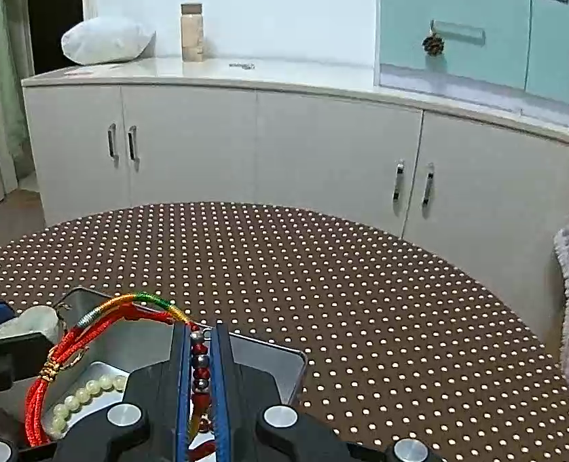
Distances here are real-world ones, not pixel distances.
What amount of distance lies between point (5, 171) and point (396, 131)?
209.2 centimetres

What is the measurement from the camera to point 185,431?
0.07m

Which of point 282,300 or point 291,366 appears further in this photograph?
point 282,300

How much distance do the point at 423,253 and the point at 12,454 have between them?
40.4cm

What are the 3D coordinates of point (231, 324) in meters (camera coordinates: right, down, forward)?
(-0.038, 0.070, 0.308)

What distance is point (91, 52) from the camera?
3.974 ft

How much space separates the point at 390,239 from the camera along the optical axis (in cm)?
43.2

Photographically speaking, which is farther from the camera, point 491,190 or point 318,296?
point 491,190

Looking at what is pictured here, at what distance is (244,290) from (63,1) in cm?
219.3

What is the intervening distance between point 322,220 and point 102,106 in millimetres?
839

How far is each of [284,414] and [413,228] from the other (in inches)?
36.85

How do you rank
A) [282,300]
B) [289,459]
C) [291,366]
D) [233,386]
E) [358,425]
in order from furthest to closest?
[282,300] → [358,425] → [291,366] → [233,386] → [289,459]

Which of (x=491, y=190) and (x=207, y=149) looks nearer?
(x=491, y=190)

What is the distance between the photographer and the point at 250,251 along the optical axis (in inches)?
15.69

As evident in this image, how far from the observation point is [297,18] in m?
1.23

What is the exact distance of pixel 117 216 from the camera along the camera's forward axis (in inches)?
17.36

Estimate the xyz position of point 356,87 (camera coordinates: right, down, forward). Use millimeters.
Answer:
(171, -320, 904)

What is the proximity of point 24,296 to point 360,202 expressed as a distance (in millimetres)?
782

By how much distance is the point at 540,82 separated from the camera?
81.4cm

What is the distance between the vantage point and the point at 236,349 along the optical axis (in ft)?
0.67

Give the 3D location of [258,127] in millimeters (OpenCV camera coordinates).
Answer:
(-56, -239, 951)

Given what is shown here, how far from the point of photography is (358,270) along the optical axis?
381mm

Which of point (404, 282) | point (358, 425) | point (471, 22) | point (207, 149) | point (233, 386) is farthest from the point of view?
point (207, 149)
